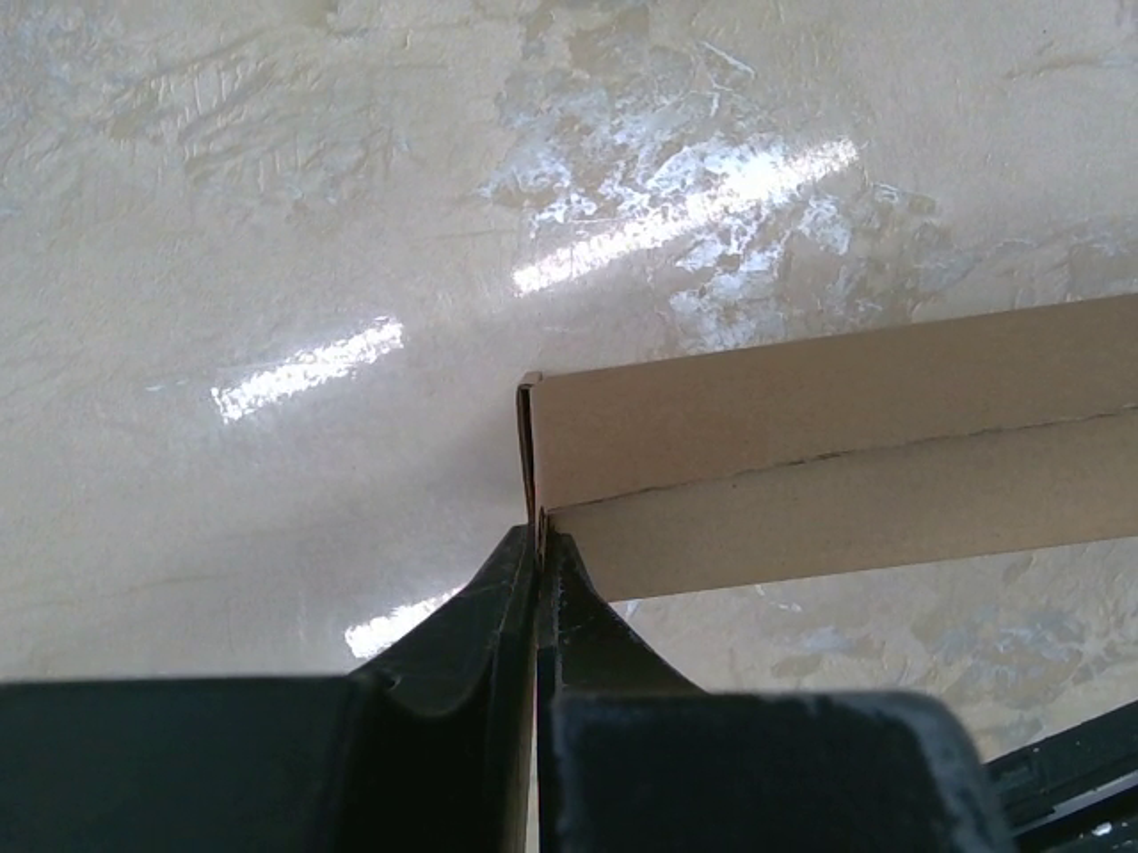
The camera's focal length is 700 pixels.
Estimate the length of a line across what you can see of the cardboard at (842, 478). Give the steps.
True size ≈ 5.3 cm
Edges: (824, 338), (855, 568)
Apparent size = sqrt((855 - 824)^2 + (568 - 338)^2) = 232 px
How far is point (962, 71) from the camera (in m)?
0.236
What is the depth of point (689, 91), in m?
0.234
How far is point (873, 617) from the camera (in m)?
0.255
